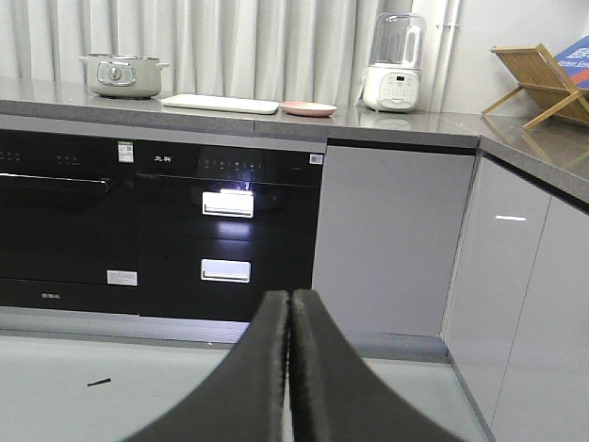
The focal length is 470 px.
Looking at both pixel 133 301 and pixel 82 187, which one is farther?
pixel 133 301

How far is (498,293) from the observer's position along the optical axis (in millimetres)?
1276

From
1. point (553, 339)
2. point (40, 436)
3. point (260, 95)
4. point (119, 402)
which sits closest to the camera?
point (553, 339)

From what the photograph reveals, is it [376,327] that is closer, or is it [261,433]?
[261,433]

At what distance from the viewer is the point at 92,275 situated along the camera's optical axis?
5.231ft

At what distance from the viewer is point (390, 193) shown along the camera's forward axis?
147.6 centimetres

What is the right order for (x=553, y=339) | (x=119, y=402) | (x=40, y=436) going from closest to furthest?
(x=553, y=339) → (x=40, y=436) → (x=119, y=402)

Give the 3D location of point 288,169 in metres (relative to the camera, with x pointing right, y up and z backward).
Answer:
(-0.018, 0.164, -1.467)

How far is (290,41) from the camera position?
6.393 ft

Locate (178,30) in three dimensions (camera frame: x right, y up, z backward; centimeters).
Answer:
(-48.0, 79.0, -192.1)

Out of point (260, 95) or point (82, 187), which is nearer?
point (82, 187)

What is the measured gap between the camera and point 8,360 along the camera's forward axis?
155.3 cm

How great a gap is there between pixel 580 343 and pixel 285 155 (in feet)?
2.970

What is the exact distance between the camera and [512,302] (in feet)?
3.944

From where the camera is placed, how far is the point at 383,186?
1.461 meters

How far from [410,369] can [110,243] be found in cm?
111.9

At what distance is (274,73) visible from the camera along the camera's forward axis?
6.457 ft

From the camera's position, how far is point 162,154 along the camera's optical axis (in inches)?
57.01

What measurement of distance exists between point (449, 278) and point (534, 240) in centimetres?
51.6

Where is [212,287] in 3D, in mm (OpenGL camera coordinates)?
(-283, -231, -1620)

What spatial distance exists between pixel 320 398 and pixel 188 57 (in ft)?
6.692

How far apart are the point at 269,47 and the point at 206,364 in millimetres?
1269

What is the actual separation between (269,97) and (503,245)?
116.6 cm
